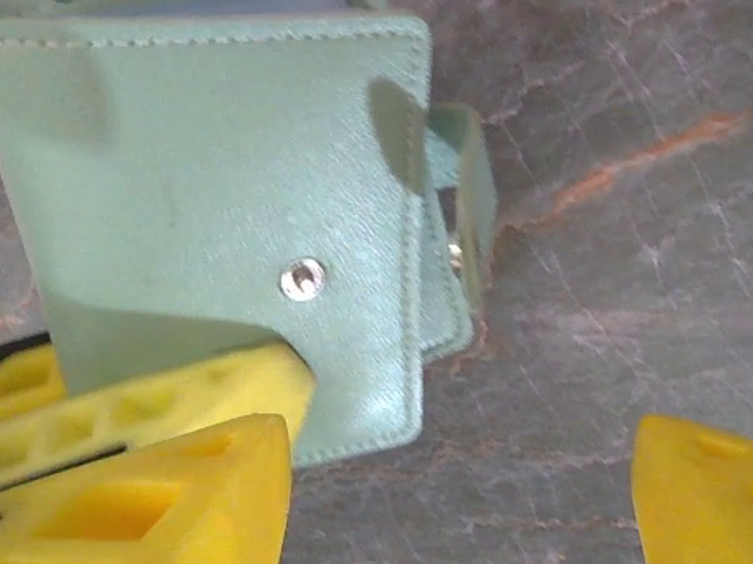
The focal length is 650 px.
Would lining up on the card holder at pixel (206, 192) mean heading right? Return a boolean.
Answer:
false
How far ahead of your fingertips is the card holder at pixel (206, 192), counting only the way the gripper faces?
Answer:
About 4 centimeters, forward only.
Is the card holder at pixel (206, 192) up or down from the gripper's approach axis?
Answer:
You'd move up.
